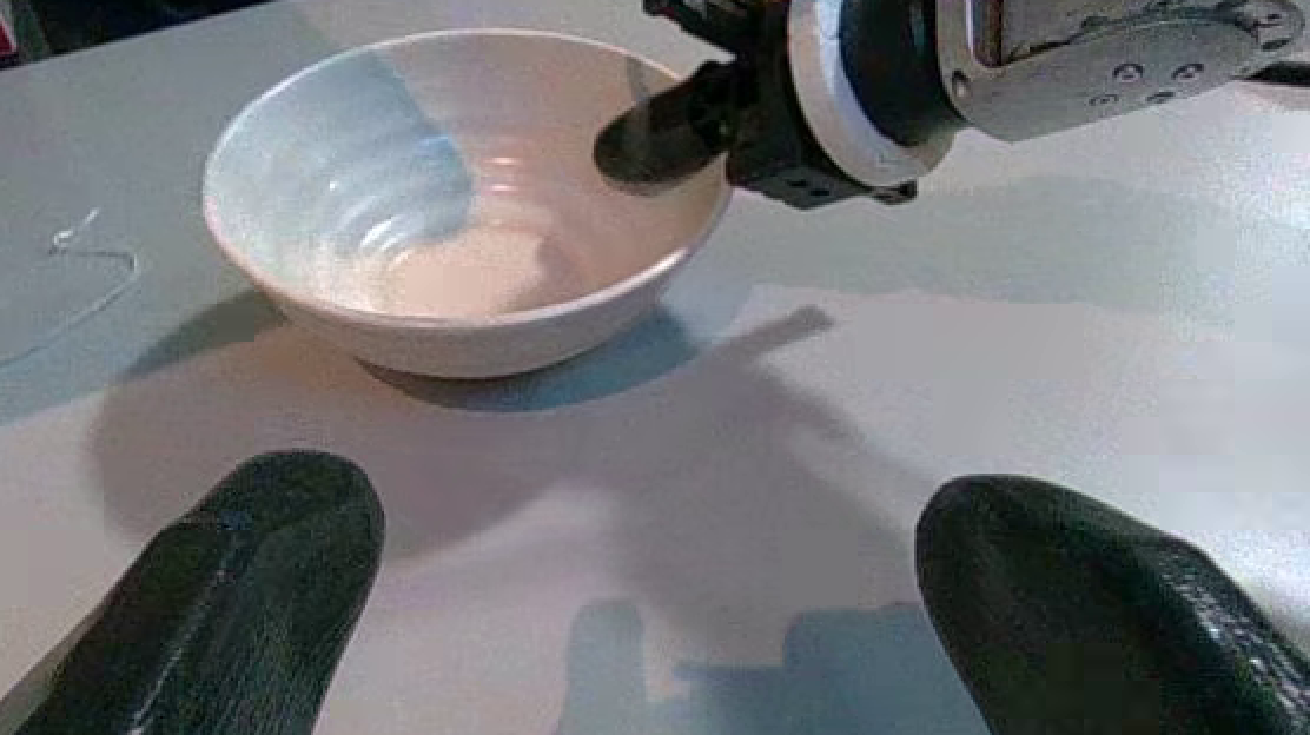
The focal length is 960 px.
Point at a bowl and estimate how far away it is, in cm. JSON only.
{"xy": [467, 194], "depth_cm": 35.9}
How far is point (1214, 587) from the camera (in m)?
0.07
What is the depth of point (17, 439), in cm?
31.7
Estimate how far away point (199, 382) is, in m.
0.33
